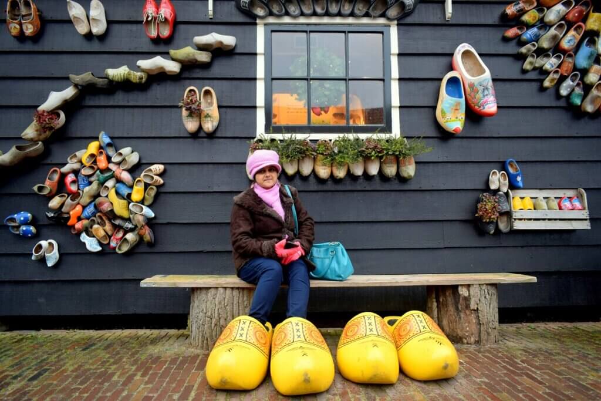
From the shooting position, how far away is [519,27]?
10.0 ft

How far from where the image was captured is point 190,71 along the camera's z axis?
9.75 ft

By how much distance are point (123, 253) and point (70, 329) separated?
0.75 metres

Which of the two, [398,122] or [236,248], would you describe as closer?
[236,248]

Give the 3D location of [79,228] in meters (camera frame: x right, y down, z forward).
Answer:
(-1.71, 0.21, 2.80)

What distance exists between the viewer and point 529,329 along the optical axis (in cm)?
286

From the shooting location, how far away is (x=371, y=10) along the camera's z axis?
9.94 ft

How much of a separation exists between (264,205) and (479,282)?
4.99 ft

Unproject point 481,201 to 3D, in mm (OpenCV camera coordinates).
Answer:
(1469, 10, 2943)

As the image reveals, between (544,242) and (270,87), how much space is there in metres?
2.61

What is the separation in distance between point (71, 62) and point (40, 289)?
183 centimetres

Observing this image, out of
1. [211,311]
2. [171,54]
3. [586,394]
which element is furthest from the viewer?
[171,54]

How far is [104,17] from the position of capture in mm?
2930

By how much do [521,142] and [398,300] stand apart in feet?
5.54

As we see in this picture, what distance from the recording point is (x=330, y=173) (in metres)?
2.92

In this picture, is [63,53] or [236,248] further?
[63,53]

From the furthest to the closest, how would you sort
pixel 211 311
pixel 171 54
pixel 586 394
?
pixel 171 54, pixel 211 311, pixel 586 394

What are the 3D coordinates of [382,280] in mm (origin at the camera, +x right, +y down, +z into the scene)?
(540, 530, 2393)

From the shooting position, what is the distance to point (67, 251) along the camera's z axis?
2848mm

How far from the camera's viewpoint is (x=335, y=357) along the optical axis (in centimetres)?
223

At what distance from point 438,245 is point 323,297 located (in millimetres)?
1036

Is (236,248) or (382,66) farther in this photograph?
(382,66)

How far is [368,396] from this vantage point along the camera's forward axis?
1.74m
